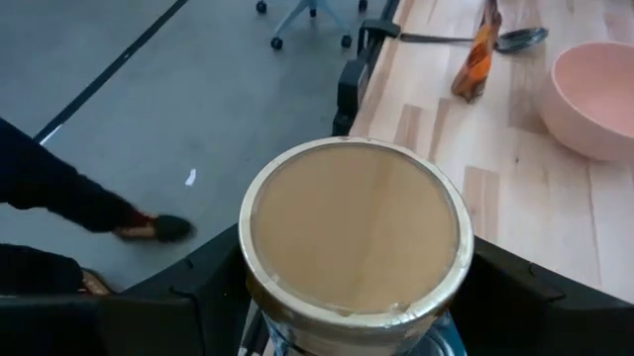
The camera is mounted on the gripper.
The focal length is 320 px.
For this image, is the spot at pixel [223, 63] less than 90 centimetres away from the camera? Answer in JSON.
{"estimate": false}

camera-to-spot at pixel [213, 151] minus camera-to-spot at pixel [595, 82]? [cm] Answer in JSON.
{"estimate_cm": 106.3}

What's the distance to the spot at pixel [424, 220] from the camera position? [cm] Answer in JSON.
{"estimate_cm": 8.2}

I'd like to know the distance between the spot at pixel [454, 130] and the spot at pixel [595, 82]. [cm] Answer in JSON.
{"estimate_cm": 17.9}

Could you check which is nearer to the camera, the spot at pixel [225, 310] or the spot at pixel [454, 130]? Answer in JSON.
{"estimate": "spot at pixel [225, 310]"}

How far is the spot at pixel [213, 151] away from the spot at pixel [228, 261]? [cm] Answer in JSON.
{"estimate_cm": 145.7}

